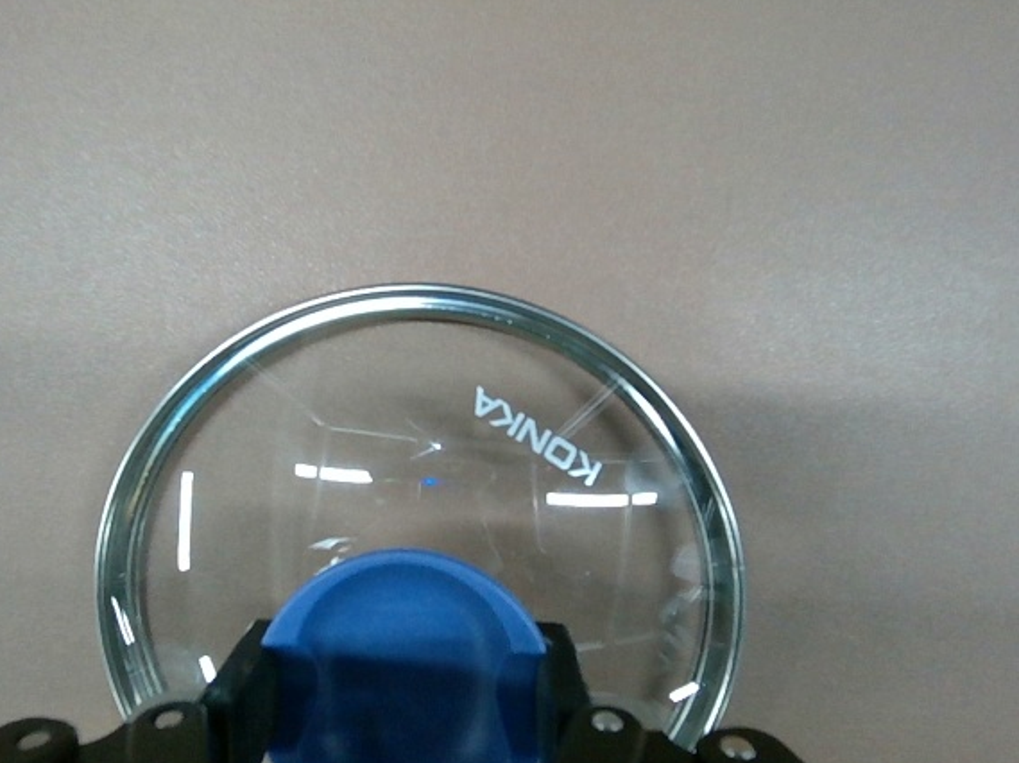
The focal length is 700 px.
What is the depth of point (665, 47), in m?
0.184
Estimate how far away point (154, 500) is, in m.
0.186
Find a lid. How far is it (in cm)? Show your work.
Position in the image: (452, 421)
Edges: (111, 490), (735, 524)
Span in the image = sqrt((735 - 111)^2 + (524 - 490)^2) = 625 px
Actual span: about 16.5 cm
Depth = focal length * actual span / span in the image = 700 * 16.5 / 625 = 18.5 cm
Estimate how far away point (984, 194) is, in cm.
19.1
